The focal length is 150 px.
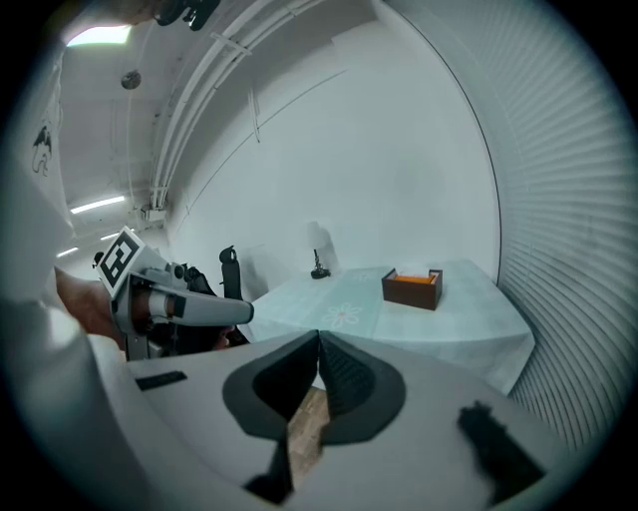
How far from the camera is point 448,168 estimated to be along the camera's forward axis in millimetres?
599

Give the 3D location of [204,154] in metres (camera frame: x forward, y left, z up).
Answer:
(1.601, 1.638, 1.432)

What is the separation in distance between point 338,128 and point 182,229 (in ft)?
11.909

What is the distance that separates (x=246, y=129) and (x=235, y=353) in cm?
181.6

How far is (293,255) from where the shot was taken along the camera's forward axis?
1.246m

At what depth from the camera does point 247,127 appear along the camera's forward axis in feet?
3.732

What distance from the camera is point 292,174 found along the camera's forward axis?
1053 millimetres

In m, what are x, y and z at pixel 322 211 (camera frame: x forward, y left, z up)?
(1.021, -0.019, 0.302)

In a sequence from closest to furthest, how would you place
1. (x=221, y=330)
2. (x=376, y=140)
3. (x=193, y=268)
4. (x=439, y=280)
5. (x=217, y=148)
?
(x=221, y=330) < (x=439, y=280) < (x=376, y=140) < (x=217, y=148) < (x=193, y=268)

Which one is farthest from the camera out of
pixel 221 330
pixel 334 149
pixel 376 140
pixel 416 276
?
pixel 334 149

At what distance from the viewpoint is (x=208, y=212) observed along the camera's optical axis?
5.942ft

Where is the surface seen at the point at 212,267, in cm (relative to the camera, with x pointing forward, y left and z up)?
(215.8, 174.7, -21.8)

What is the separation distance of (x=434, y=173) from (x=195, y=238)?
3.298 m

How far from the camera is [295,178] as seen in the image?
1050 mm

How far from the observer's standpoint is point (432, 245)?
2.455 feet

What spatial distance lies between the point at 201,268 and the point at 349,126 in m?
3.181

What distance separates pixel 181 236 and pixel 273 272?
311.9 centimetres

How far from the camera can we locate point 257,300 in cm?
86.4

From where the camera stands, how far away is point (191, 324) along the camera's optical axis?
4.27 inches

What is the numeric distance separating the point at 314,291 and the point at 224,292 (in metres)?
1.170

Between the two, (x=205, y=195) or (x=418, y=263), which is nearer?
(x=418, y=263)

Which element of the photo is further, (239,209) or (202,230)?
(202,230)

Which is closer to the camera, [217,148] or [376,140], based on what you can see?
[376,140]
